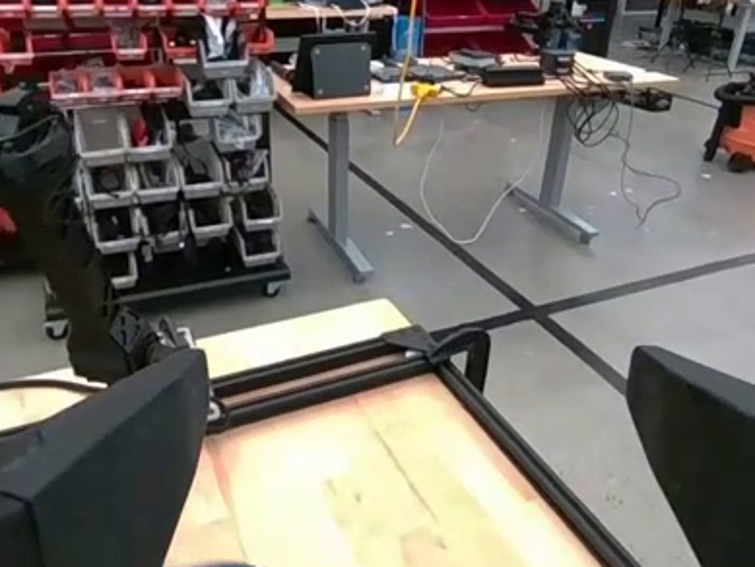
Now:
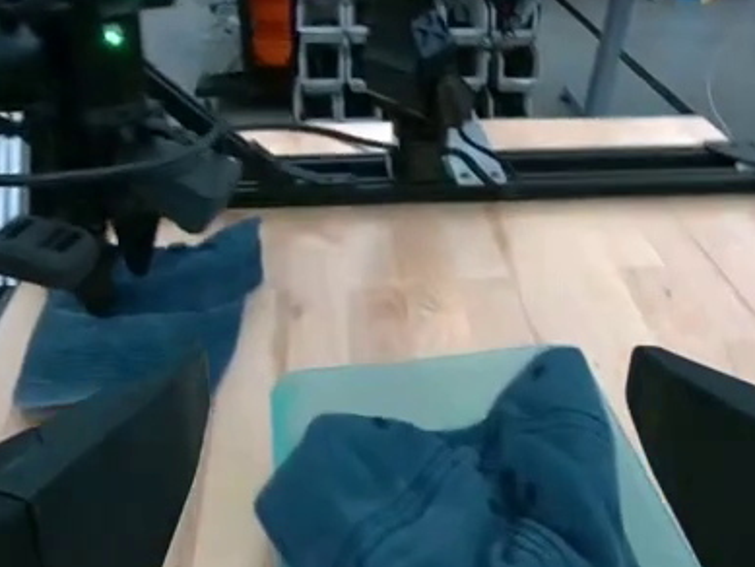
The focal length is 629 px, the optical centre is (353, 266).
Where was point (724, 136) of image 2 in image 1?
[400, 319]
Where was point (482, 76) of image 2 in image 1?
[227, 221]
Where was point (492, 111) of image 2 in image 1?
[243, 251]
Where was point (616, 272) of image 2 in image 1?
[317, 487]
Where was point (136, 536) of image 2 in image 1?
on the gripper
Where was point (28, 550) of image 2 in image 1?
on the gripper
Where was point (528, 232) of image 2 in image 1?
[244, 460]
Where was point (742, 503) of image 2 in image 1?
on the gripper
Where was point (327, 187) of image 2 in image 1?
hidden
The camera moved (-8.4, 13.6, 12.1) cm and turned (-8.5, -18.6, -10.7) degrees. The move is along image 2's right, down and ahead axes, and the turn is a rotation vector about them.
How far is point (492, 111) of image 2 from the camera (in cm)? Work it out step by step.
In image 1: (243, 251)
Lens distortion: small
Corrected for the turn = (243, 251) rotated by (8.5, 18.6, 10.7) degrees = (462, 155)
Disparity in y = 155 - 111 = 44 px
Pixels from centre = 155 - 266 = -111 px
Depth = (focal length * move down - pixels from centre * move ahead) / disparity = (629 * 13.6 - (-111) * 12.1) / 44 = (8554.4 - (-1343.1)) / 44 = 9897.5 / 44 = 224.9 cm
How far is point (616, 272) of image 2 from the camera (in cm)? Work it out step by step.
In image 1: (317, 487)
Lens distortion: small
Corrected for the turn = (317, 487) rotated by (8.5, 18.6, 10.7) degrees = (490, 399)
Disparity in y = 399 - 272 = 127 px
Pixels from centre = 399 - 266 = 133 px
Depth = (focal length * move down - pixels from centre * move ahead) / disparity = (629 * 13.6 - 133 * 12.1) / 127 = (8554.4 - 1609.3) / 127 = 6945.1 / 127 = 54.7 cm
